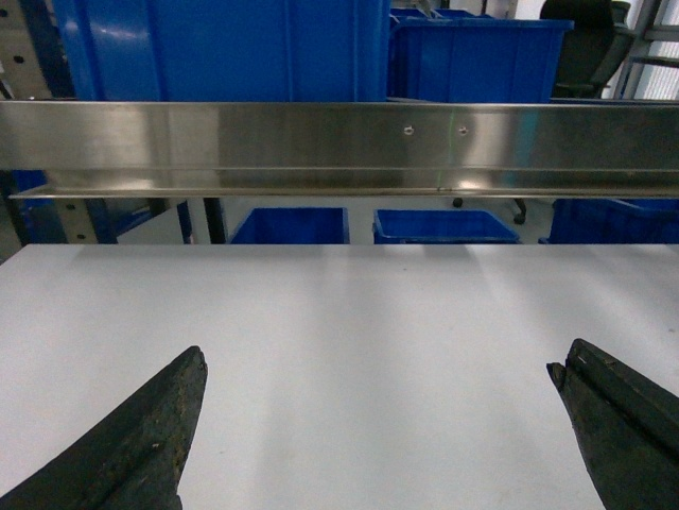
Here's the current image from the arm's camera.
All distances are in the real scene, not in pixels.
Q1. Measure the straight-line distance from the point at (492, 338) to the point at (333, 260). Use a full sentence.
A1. A straight line from the point at (492, 338) to the point at (333, 260) would be 20.9 cm long.

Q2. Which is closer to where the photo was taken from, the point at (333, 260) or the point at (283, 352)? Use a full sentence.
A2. For the point at (333, 260) versus the point at (283, 352), closer to the camera is the point at (283, 352).

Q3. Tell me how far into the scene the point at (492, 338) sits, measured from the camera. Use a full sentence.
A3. The picture puts the point at (492, 338) at a depth of 40.5 cm.

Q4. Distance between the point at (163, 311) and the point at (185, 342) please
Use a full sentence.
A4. The Euclidean distance from the point at (163, 311) to the point at (185, 342) measures 5.8 cm.

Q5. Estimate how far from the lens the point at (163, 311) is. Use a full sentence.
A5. The point at (163, 311) sits 43.5 cm from the camera.

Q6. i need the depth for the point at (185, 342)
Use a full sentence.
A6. The estimated depth of the point at (185, 342) from the camera is 39.6 cm.

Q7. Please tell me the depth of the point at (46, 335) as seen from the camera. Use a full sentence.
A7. By my estimate, the point at (46, 335) is 40.2 cm from the camera.

